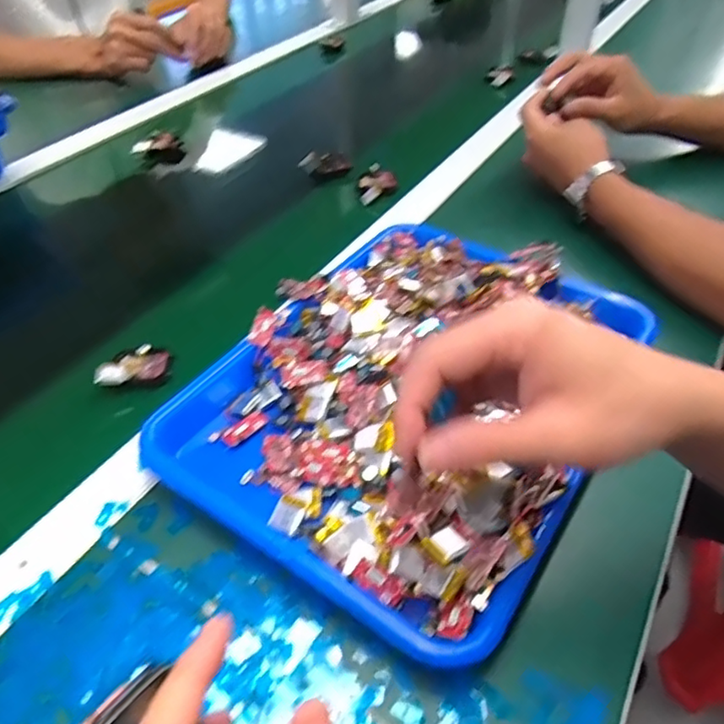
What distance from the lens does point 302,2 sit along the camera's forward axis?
1.103 meters

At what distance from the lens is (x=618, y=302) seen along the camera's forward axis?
1.579 ft

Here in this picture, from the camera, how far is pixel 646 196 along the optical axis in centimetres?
53.8

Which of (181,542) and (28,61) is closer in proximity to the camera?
(181,542)

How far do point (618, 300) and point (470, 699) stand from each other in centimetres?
31.7

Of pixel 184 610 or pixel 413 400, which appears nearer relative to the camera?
pixel 413 400

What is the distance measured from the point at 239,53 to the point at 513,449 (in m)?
1.192

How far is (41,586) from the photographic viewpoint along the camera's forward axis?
34.5 centimetres

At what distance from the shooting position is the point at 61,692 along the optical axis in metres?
0.309

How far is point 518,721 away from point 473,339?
200 mm

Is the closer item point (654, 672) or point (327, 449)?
point (327, 449)

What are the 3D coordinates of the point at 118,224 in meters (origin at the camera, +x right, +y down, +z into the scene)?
(-0.505, -0.285, 1.256)

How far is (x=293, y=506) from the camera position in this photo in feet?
1.199

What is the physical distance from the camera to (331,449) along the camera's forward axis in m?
0.388

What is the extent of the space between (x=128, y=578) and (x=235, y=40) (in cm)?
111.3

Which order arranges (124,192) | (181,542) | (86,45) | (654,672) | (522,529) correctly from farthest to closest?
1. (124,192)
2. (654,672)
3. (86,45)
4. (181,542)
5. (522,529)

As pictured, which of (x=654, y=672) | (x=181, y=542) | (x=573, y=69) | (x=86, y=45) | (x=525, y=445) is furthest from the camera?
(x=654, y=672)

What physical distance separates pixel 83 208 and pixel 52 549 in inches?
40.25

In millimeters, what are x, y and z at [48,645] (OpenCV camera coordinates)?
(-169, 152, 325)

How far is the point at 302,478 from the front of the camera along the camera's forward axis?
1.255ft

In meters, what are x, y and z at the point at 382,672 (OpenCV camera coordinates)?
(0.011, 0.163, 0.317)

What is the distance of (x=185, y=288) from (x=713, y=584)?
0.951 m

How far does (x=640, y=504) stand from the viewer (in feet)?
1.400
